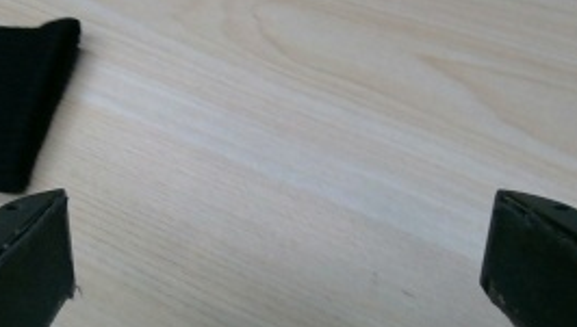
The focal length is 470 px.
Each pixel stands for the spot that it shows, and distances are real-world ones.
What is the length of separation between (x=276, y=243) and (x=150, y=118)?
0.068 m

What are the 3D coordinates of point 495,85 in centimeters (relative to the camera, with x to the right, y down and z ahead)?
(7.5, -2.8, 18.2)

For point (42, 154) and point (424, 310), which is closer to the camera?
point (424, 310)

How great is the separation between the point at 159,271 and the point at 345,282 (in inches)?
2.28

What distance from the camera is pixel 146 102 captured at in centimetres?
17.7

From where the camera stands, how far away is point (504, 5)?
0.662 ft

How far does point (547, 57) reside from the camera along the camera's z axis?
189 millimetres

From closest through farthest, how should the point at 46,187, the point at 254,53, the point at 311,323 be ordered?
the point at 311,323, the point at 46,187, the point at 254,53

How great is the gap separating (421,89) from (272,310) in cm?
9.8

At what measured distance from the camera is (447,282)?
14.5 cm

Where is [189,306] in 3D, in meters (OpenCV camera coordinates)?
(-0.030, 0.044, 0.140)

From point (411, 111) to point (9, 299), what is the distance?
144 millimetres

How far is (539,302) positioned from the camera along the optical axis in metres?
0.084

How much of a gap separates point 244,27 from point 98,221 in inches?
3.88

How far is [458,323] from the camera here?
0.458 feet

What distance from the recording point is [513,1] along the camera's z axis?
0.203 meters

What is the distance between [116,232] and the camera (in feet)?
0.495

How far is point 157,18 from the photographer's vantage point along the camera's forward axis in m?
0.199

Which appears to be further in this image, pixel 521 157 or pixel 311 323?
pixel 521 157

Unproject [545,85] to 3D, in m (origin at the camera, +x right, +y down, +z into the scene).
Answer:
(0.092, -0.028, 0.182)

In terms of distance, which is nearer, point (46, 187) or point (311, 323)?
point (311, 323)

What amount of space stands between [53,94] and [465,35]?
162 mm

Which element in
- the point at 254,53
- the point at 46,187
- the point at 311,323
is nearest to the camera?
the point at 311,323
